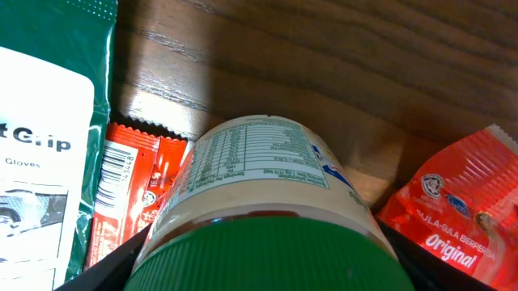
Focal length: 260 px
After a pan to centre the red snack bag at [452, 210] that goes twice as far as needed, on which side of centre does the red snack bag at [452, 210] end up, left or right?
left
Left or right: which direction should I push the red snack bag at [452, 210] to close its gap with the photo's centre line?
left
